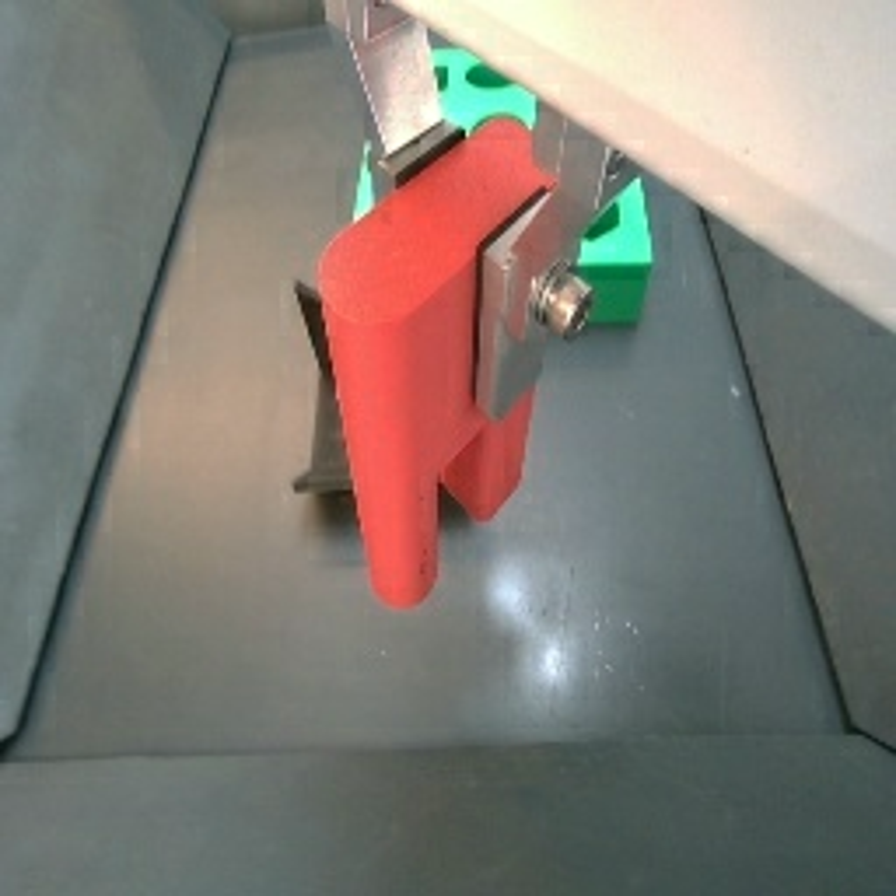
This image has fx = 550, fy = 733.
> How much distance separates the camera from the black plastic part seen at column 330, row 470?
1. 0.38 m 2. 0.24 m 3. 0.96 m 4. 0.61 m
1.
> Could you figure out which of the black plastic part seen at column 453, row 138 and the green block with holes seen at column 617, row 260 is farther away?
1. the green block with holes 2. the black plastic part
1.
